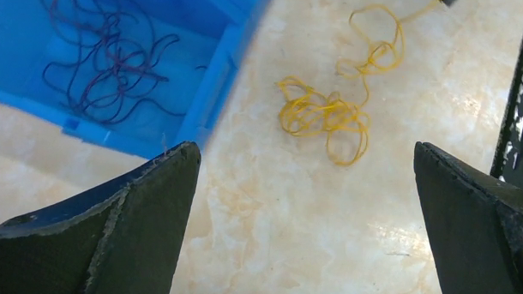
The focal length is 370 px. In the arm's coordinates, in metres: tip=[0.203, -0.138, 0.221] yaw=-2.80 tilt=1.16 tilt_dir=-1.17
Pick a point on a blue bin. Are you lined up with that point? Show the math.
Blue bin: pixel (7, 34)
Where the gripper would land if lowered straight down: (336, 189)
Error right in the image ≈ -0.314 m
Error up in the image ≈ 0.144 m
Image right, in the arm's axes = (cos(yaw), sin(yaw)) = (cos(-2.80), sin(-2.80)) = (-0.942, -0.335)
Image up, in the arm's axes = (-sin(yaw), cos(yaw)) = (0.335, -0.942)
Move = error right × image right + error up × image up = -0.314 × (-0.942, -0.335) + 0.144 × (0.335, -0.942) = (0.344, -0.030) m
New position = tip + move = (0.203, -0.138) + (0.344, -0.030) = (0.547, -0.168) m
Length of the move = √(0.344² + (-0.030)²) = 0.345 m
Lined up (within 0.02 m)? 0.345 ≥ 0.02, so no
